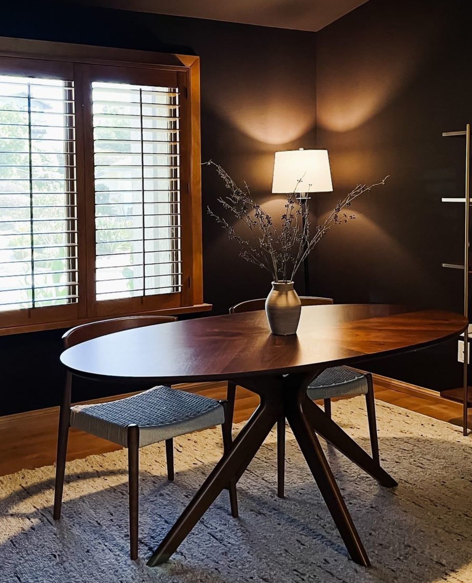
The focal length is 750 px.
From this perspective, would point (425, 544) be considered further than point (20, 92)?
No

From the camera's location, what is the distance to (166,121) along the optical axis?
4.34 m

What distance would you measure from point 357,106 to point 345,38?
1.47 ft

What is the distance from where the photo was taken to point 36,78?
12.4 feet

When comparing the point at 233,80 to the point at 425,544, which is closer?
the point at 425,544

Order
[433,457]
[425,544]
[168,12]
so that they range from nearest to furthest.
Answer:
[425,544]
[433,457]
[168,12]

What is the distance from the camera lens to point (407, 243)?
4.53m

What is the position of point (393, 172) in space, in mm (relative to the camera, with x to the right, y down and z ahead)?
(965, -726, 4574)

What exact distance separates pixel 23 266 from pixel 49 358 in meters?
0.56

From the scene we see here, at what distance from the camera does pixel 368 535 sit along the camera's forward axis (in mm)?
2736

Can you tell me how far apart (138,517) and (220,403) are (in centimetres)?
50

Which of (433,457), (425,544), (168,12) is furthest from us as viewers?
(168,12)

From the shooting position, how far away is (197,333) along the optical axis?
2853 mm

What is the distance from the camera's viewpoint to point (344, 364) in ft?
7.79

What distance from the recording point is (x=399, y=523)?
9.29 feet

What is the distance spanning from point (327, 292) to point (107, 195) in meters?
1.78

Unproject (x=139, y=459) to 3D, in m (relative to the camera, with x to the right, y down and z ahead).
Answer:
(-0.45, 0.79, 3.52)

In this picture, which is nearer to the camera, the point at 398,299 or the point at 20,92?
the point at 20,92

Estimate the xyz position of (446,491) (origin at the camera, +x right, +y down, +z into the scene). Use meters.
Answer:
(0.87, 0.83, 3.13)

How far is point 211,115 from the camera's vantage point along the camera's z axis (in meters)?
4.56

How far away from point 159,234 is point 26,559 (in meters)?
2.18

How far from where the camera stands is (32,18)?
151 inches

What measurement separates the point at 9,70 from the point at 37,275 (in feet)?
3.41
